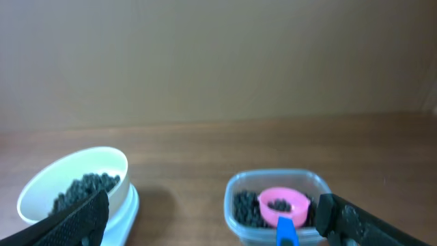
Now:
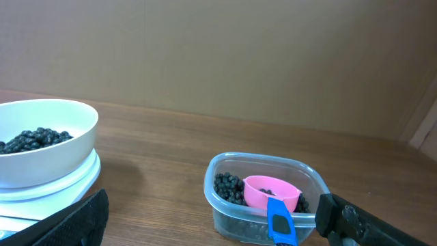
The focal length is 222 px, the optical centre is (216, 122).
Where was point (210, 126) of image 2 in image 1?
[226, 133]
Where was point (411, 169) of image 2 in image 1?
[433, 144]
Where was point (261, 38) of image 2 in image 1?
[259, 42]
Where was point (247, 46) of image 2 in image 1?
[246, 53]
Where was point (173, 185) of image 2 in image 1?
[200, 204]
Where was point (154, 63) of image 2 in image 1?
[164, 85]
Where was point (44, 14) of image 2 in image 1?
[62, 63]
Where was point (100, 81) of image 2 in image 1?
[121, 110]
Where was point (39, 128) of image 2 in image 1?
[84, 176]
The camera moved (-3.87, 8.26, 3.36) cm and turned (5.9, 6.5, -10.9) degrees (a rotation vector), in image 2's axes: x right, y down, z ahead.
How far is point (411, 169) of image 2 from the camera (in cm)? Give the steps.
Match in image 1: (433, 144)
Lens distortion: small
With the camera's turn undone = (433, 144) rotated by (-5.9, -6.5, 10.9) degrees = (384, 200)
Disparity in y = 200 - 169 = 31 px
Pixels from centre = 200 - 122 = 78 px
Depth = (focal length * move down - pixels from centre * move ahead) / disparity = (222 * 8.26 - 78 * 3.36) / 31 = (1833.72 - 262.08) / 31 = 1571.64 / 31 = 50.7 cm
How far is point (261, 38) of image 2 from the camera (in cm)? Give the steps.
Match in image 1: (259, 42)
Lens distortion: small
With the camera's turn undone = (259, 42) rotated by (-5.9, -6.5, 10.9) degrees = (244, 75)
Disparity in y = 75 - 38 = 37 px
Pixels from centre = 75 - 122 = -47 px
Depth = (focal length * move down - pixels from centre * move ahead) / disparity = (222 * 8.26 - (-47) * 3.36) / 37 = (1833.72 - (-157.92)) / 37 = 1991.64 / 37 = 53.8 cm
